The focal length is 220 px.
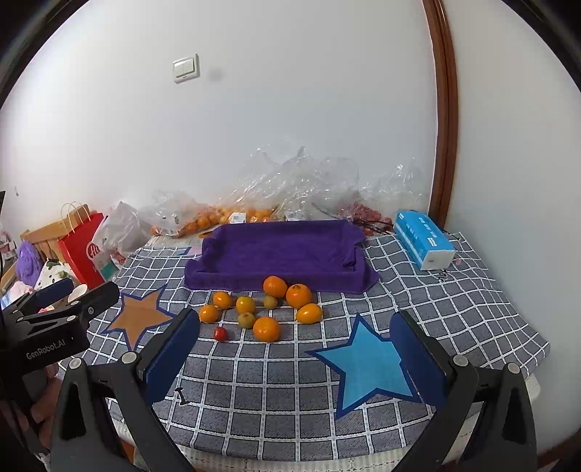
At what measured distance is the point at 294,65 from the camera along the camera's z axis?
0.480 meters

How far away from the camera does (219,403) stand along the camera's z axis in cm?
23.2

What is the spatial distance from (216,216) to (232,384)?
519mm

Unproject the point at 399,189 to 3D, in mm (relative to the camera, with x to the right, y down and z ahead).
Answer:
(300, -164, 576)

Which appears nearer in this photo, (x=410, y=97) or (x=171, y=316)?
(x=171, y=316)

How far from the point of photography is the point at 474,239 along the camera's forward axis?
497mm

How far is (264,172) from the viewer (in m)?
0.599

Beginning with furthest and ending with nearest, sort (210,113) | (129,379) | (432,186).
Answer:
1. (432,186)
2. (210,113)
3. (129,379)

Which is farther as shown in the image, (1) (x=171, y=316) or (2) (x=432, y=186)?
(2) (x=432, y=186)

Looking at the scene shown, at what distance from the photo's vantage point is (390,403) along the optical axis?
0.713ft

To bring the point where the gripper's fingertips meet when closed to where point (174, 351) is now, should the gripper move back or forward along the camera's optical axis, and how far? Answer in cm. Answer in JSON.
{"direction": "back", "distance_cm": 5.1}

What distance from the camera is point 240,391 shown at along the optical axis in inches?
9.78

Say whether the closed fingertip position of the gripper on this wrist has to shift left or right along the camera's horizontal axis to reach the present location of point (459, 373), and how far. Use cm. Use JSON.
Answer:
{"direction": "right", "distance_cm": 5.9}

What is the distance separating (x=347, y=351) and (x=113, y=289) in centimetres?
29.4

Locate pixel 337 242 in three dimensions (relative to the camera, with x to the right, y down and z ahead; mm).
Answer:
(101, -11, 528)

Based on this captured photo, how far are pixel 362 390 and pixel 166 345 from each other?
263 millimetres

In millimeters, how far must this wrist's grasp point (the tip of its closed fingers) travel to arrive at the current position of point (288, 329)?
233

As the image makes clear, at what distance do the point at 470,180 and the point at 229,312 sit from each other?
2.327 ft

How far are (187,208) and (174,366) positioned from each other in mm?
565

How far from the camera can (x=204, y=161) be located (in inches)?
24.90

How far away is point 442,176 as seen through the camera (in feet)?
1.951

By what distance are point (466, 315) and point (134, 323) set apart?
62.1 centimetres

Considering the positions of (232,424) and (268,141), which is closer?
(232,424)

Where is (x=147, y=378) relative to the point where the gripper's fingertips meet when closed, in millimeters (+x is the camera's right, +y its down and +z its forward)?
(-54, 10, -73)

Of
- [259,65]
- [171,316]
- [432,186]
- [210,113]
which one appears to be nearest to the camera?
[171,316]

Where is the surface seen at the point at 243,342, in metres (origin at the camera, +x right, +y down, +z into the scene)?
(-0.080, 0.148, 0.322)

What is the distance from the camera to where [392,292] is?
14.93 inches
